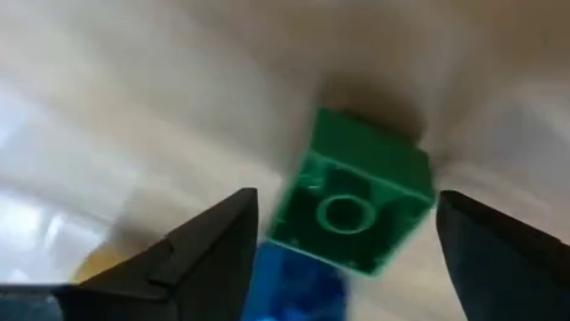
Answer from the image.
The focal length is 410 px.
| the green studded block @ (357,200) width across | 0.030 m |
| far object the green studded block @ (357,200) vs the blue block @ (300,290) | The blue block |
